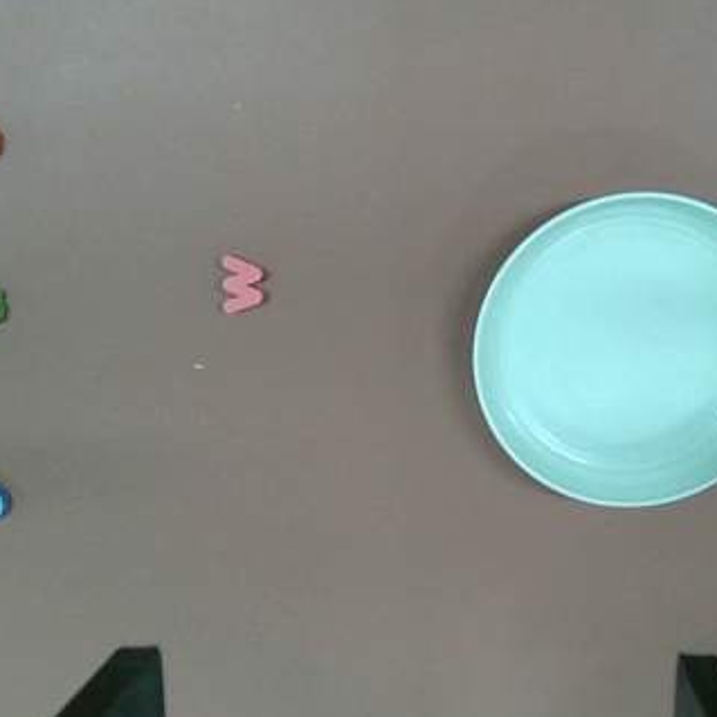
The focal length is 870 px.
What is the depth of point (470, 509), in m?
0.580
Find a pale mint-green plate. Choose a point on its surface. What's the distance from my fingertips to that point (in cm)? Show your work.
Where the fingertips would meet: pixel (427, 673), depth ~ 16.4 cm
Pale mint-green plate: pixel (637, 336), depth ~ 54.4 cm
Ahead = object depth - fingertip depth = 54.4 - 16.4 = 38.0 cm
Right of the fingertips ~ 10.6 cm
Down from the fingertips ~ -7.3 cm
Straight-line distance = sqrt(ahead**2 + right**2 + down**2) = sqrt(38.0**2 + 10.6**2 + (-7.3)**2) = 40.1 cm
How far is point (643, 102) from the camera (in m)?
0.510
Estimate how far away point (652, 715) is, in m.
0.627
